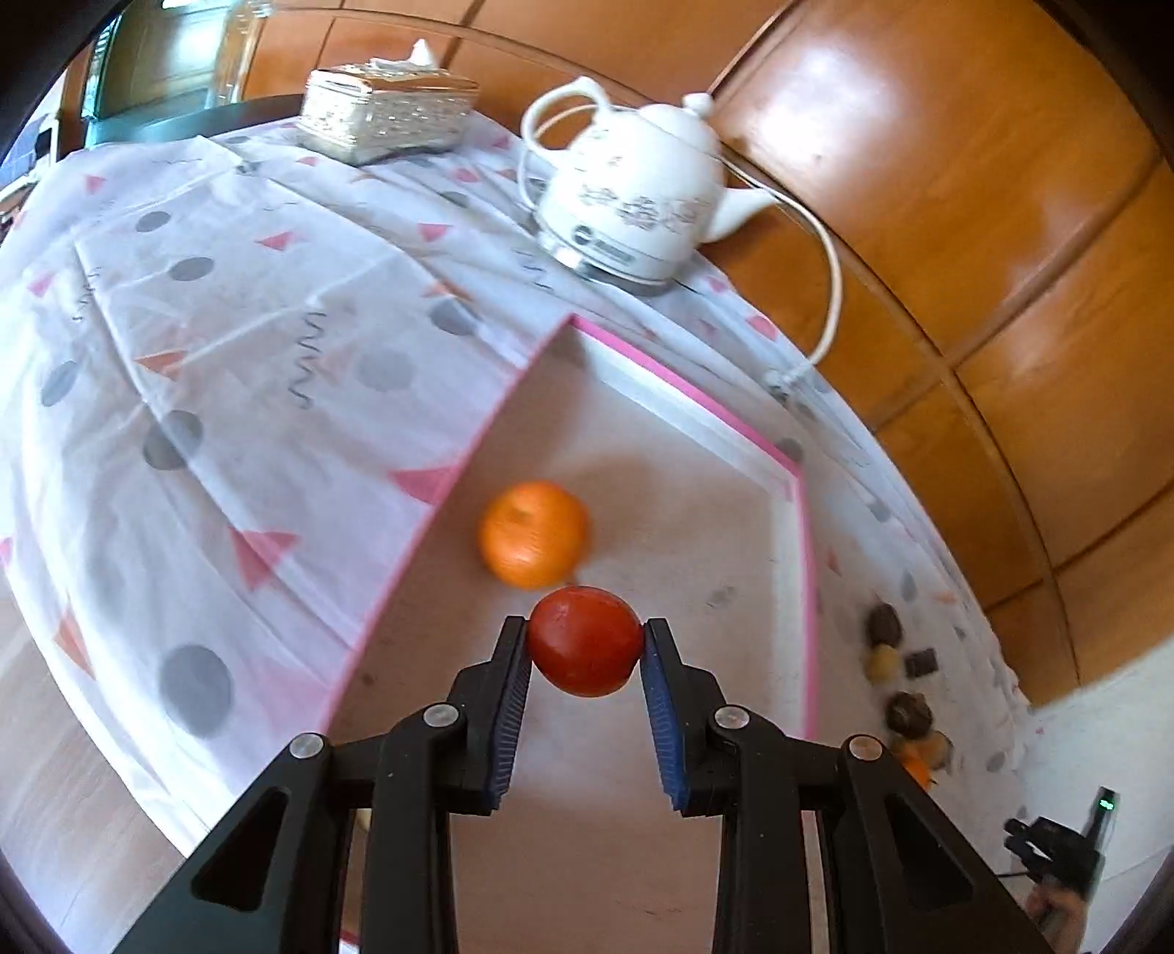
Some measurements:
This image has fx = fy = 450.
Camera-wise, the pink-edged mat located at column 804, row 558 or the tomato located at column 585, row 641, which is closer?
The tomato
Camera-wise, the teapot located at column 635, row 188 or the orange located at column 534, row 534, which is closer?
The orange
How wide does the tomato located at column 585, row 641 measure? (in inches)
1.2in
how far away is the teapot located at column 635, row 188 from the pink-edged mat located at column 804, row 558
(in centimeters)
29.4cm
